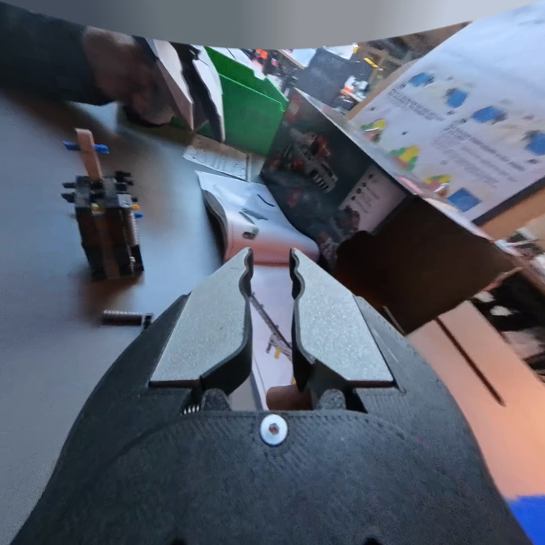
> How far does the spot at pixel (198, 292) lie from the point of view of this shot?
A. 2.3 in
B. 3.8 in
B. 3.8 in
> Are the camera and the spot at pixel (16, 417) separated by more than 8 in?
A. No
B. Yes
A. No
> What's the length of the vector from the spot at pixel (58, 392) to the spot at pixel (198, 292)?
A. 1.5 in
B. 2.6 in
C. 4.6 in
C. 4.6 in
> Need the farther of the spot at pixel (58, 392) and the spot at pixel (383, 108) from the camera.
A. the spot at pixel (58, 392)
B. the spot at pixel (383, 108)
B. the spot at pixel (383, 108)
